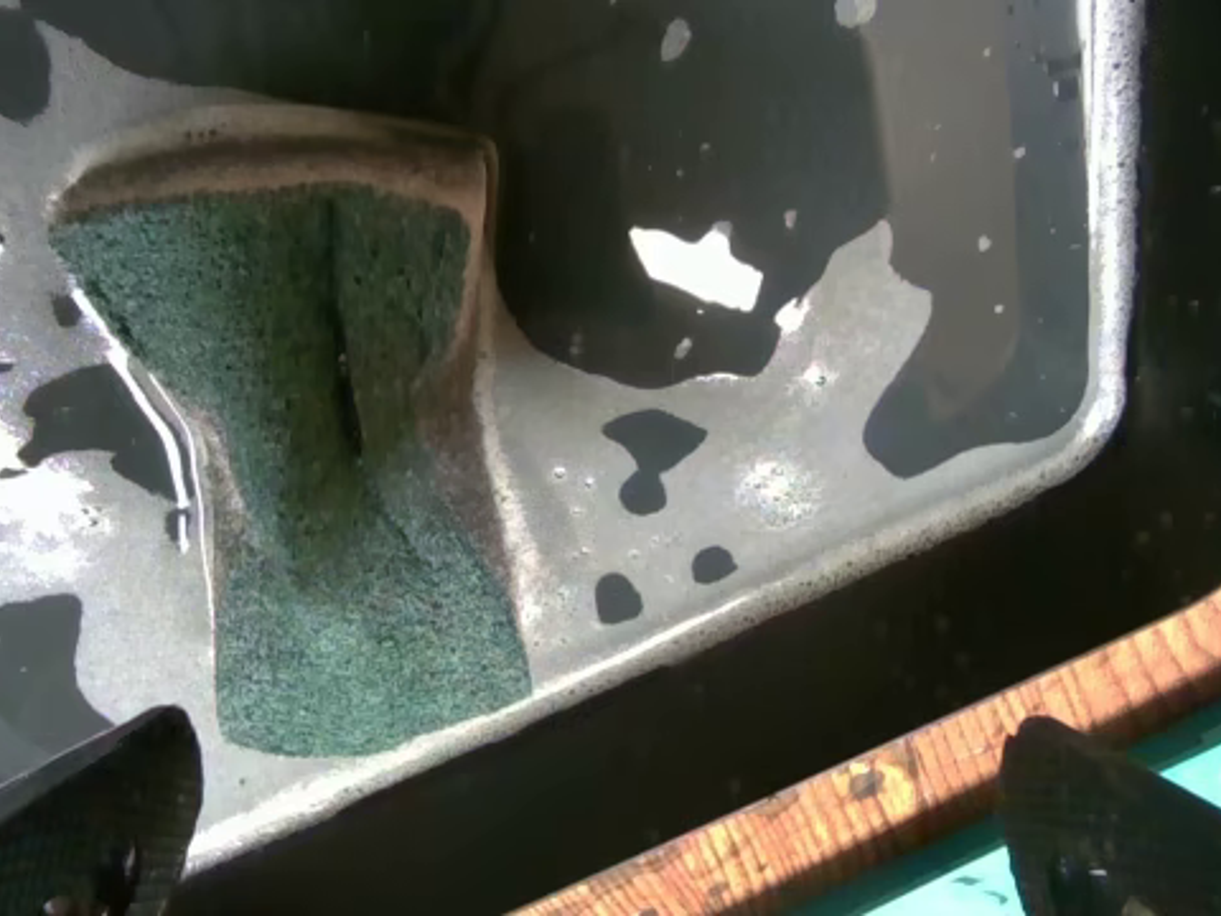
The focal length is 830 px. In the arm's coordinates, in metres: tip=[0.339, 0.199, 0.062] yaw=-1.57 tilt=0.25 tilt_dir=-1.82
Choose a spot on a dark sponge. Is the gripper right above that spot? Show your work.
Dark sponge: at (278, 293)
Going straight down, the gripper lands at: (511, 476)
Error right in the picture ~ -0.029 m
Error up in the picture ~ 0.046 m
Picture right, in the arm's axes = (cos(yaw), sin(yaw)) = (cos(-1.57), sin(-1.57)) = (0.001, -1.000)
Picture up, in the arm's axes = (-sin(yaw), cos(yaw)) = (1.000, 0.001)
Move = error right * picture right + error up * picture up = -0.029 * (0.001, -1.000) + 0.046 * (1.000, 0.001) = (0.046, 0.029) m
Target = tip + move = (0.339, 0.199) + (0.046, 0.029) = (0.385, 0.228) m
Length of the move = sqrt(0.046**2 + 0.029**2) = 0.054 m
Lined up (within 0.02 m)? 0.054 >= 0.02, so no
